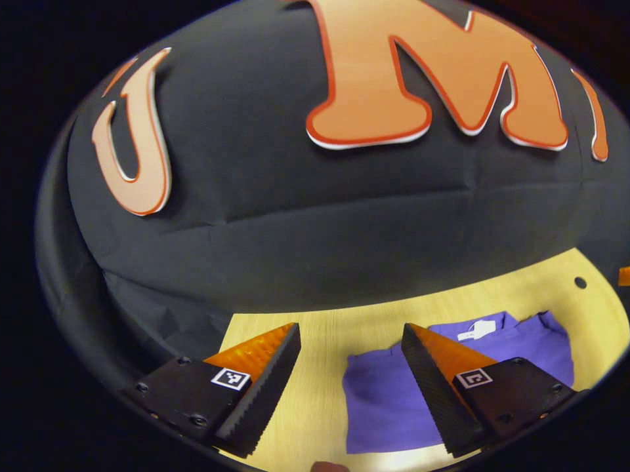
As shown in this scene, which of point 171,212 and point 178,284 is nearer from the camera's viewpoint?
point 171,212

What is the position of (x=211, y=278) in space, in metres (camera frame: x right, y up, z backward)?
(-0.226, -0.100, -0.408)

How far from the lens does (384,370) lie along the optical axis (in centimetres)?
28.7

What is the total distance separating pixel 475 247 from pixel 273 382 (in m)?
0.35

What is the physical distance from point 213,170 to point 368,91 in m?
0.21

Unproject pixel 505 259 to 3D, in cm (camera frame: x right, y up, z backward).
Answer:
(38.2, -5.3, -29.3)

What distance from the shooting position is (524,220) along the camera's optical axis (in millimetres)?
215

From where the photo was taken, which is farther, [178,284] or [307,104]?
[178,284]

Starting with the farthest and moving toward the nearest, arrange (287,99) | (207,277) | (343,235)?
1. (207,277)
2. (343,235)
3. (287,99)

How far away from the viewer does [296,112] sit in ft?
0.59

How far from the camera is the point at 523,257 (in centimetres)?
29.1

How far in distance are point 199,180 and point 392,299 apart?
0.43 meters

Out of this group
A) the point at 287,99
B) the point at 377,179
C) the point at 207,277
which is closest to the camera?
the point at 287,99

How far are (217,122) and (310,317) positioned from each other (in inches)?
18.14

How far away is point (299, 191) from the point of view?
24.6cm

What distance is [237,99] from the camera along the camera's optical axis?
0.17 m

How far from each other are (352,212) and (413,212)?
7.8 centimetres

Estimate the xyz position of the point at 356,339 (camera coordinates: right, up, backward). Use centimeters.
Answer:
(7.7, -24.1, -37.3)

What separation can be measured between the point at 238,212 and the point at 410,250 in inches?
10.16

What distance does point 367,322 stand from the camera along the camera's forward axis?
1.328ft

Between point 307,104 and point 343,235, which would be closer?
point 307,104

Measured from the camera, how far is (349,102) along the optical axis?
16.4 cm

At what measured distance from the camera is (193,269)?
398mm
